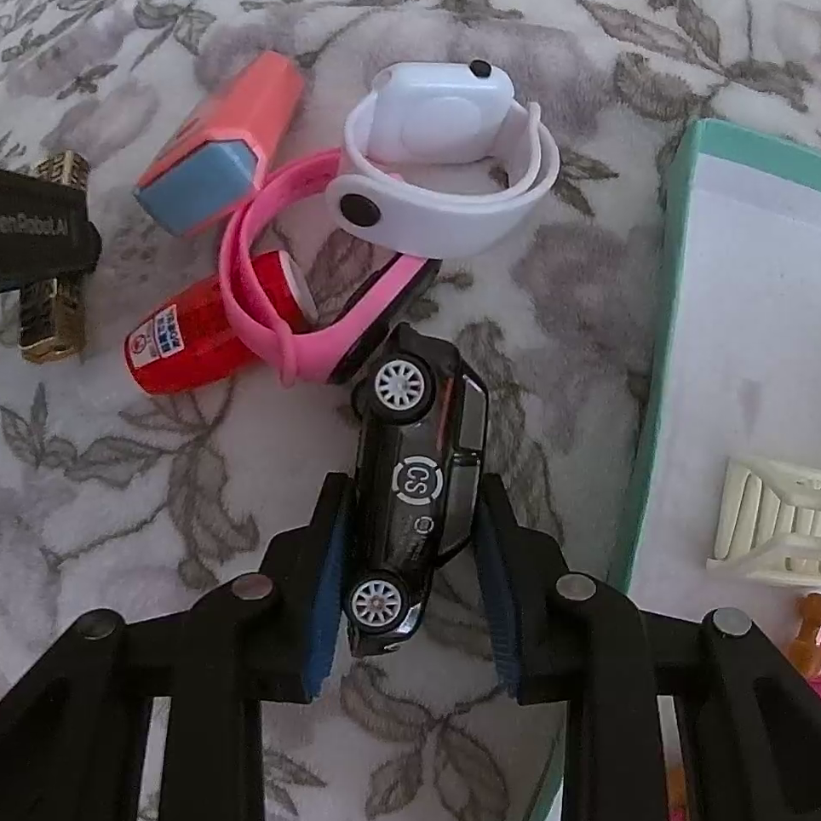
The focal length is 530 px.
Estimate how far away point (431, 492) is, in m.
0.102
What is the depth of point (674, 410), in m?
0.121
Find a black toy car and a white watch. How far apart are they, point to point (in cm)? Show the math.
Black toy car: pixel (419, 402), depth ≈ 10.4 cm
White watch: pixel (423, 113), depth ≈ 12.4 cm
Difference in the image plane ≈ 7.1 cm
Depth difference = 12.4 − 10.4 = 2.0 cm
Total distance = √(difference in the image plane² + depth difference²) = √(7.1² + 2.0²) = 7.4 cm
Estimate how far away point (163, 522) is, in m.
0.136
